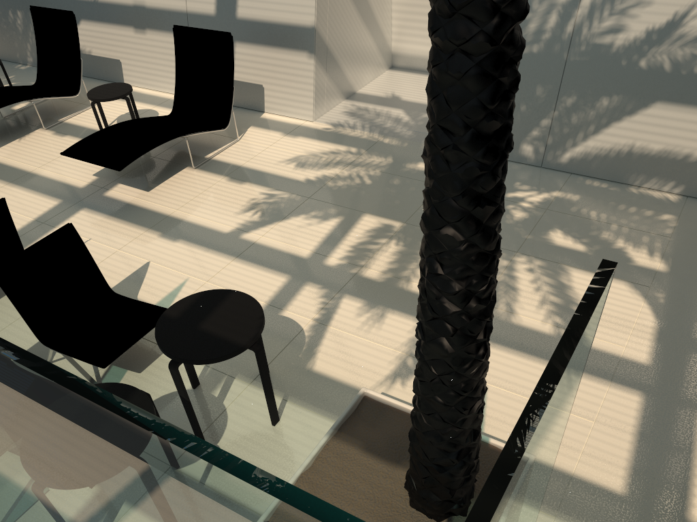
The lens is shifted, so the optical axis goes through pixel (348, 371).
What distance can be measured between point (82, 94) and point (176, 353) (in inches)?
287

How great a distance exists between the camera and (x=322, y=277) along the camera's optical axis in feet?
17.2

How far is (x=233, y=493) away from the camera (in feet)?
2.04

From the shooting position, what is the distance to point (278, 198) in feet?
20.6

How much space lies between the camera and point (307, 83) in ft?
24.3

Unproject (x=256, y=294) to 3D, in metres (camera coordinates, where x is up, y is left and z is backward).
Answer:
(0.66, 0.80, -5.13)

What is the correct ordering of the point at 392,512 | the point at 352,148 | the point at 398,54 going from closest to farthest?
the point at 392,512
the point at 352,148
the point at 398,54

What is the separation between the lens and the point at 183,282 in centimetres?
533

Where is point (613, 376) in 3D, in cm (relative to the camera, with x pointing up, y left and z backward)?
(-4, -189, -423)

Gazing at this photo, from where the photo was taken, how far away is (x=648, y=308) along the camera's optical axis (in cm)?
470

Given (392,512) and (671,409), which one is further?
(671,409)

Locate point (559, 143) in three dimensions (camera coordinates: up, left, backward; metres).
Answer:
(2.38, -2.21, -6.20)

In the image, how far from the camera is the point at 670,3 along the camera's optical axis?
5.21m

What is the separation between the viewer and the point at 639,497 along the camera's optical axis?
11.5 ft

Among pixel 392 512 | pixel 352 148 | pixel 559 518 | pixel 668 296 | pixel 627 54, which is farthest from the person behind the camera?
pixel 352 148

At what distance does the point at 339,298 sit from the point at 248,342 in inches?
64.1

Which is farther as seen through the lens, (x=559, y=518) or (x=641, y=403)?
(x=641, y=403)

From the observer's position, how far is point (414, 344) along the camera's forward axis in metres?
4.57

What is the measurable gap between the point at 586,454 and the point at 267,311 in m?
2.69

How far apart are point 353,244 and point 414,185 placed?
1250 millimetres

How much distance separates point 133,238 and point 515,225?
3737mm

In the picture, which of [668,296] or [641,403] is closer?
[641,403]

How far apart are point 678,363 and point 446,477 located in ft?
8.66
